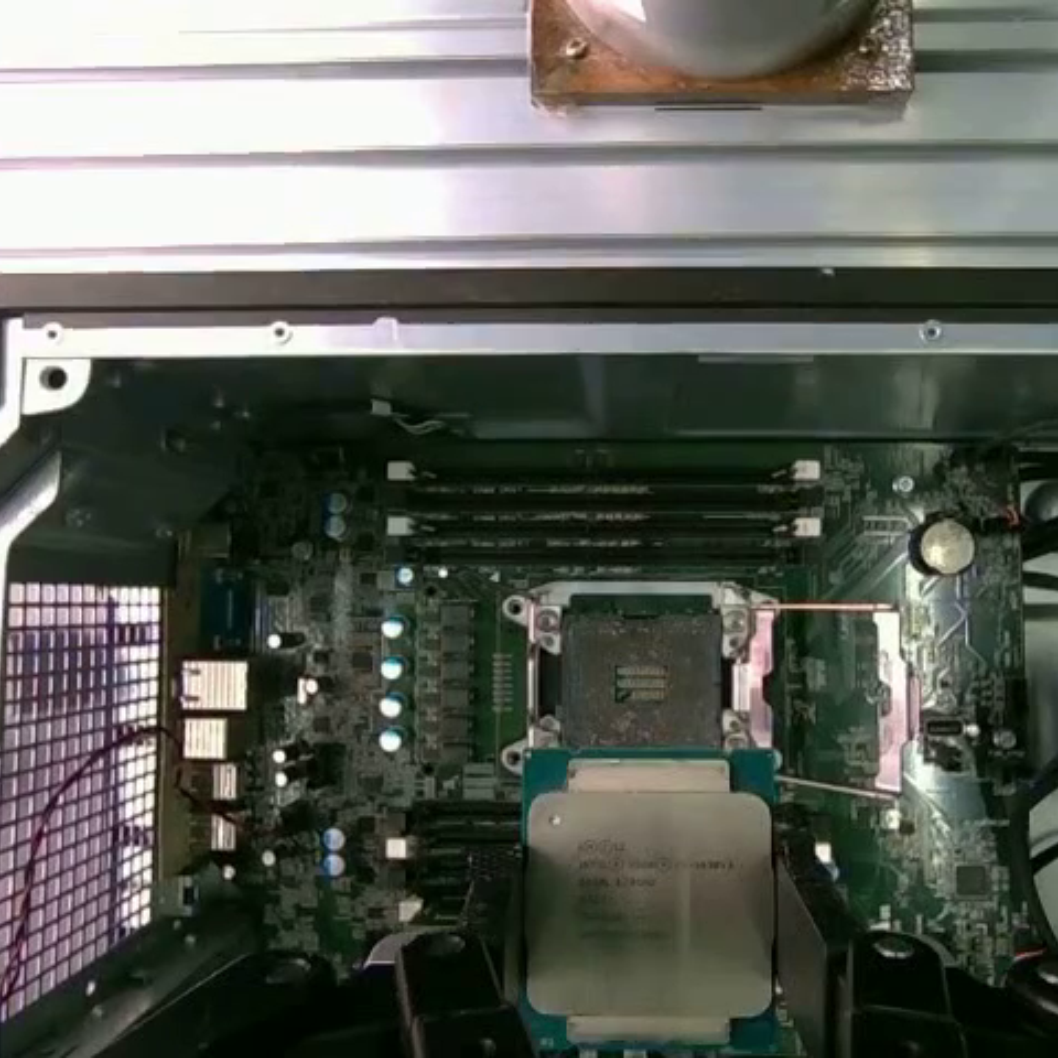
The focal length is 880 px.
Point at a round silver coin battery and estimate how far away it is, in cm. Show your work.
Location: (937, 545)
Endpoints: (909, 545), (975, 545)
Apparent size = 975 - 909 = 66 px
True size ~ 2.4 cm
Distance from the camera = focal length * true size / apparent size = 880 * 2.4 / 66 = 32.0 cm
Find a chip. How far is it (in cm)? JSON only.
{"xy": [651, 900], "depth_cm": 15.1}
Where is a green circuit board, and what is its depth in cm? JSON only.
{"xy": [296, 730], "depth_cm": 32.8}
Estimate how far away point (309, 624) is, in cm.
33.1
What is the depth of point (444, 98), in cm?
35.9
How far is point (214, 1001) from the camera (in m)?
0.097
